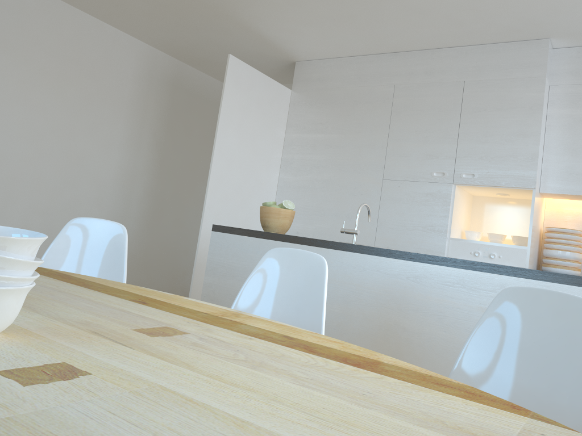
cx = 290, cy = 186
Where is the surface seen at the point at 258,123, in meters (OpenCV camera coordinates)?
(-0.30, -0.58, 4.64)

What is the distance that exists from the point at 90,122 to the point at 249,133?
1.52 metres

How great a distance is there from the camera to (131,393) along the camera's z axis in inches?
23.4

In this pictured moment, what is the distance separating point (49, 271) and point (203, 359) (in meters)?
0.97

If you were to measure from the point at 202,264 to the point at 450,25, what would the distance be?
271cm

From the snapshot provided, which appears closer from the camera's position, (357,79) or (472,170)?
(472,170)

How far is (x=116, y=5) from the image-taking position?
14.3 feet

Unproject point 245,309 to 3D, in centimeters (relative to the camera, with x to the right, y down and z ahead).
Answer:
(-16, 44, 177)

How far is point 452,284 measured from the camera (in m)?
2.14

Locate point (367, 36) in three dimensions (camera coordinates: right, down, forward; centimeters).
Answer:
(64, -126, 423)

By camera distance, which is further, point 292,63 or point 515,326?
point 292,63

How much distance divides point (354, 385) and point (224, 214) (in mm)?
3622

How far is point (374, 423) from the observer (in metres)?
0.61

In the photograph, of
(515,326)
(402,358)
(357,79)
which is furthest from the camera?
(357,79)

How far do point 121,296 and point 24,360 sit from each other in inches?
25.2

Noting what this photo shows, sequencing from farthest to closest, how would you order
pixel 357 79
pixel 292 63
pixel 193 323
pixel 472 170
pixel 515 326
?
pixel 292 63 → pixel 357 79 → pixel 472 170 → pixel 515 326 → pixel 193 323

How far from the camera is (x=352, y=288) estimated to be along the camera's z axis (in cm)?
239

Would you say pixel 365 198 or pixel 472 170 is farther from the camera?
pixel 365 198

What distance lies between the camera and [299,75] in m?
5.03

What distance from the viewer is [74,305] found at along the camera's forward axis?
1.07m

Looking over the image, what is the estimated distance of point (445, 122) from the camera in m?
4.13

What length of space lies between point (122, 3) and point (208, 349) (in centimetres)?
410

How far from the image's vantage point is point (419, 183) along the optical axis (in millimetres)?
4168
